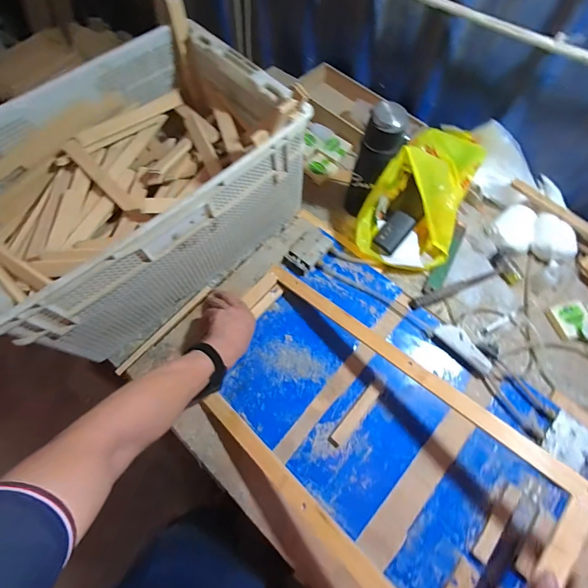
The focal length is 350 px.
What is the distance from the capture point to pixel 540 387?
718mm

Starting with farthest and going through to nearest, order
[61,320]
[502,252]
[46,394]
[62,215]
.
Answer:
[46,394] > [502,252] > [62,215] > [61,320]

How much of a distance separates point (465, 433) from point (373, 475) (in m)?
0.186

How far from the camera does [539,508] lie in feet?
2.054

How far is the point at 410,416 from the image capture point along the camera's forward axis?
0.682 metres

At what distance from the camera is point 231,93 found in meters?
0.710

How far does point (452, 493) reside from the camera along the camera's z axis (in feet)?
2.090

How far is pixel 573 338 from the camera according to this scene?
0.750m

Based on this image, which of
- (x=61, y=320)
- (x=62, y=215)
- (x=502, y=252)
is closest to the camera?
(x=61, y=320)

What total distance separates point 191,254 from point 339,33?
0.776 metres

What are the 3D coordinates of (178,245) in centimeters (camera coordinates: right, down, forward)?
(-20.4, -8.9, 60.8)

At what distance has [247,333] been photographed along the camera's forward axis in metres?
0.664

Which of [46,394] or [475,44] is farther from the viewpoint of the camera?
[46,394]

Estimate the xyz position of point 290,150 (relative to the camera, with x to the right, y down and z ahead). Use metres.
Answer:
(-0.007, -0.278, 0.646)

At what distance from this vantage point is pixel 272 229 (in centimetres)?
84.5

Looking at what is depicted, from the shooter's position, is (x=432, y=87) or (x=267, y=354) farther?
(x=432, y=87)

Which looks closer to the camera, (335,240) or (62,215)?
(62,215)

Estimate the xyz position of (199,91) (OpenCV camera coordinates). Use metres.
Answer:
(-0.230, -0.493, 0.801)

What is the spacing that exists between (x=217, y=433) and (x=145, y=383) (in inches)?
9.37

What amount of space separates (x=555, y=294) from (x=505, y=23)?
59.0 centimetres

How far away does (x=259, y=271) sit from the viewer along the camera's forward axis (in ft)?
2.544

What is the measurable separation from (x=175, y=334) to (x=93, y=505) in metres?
0.402

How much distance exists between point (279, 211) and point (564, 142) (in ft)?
2.161
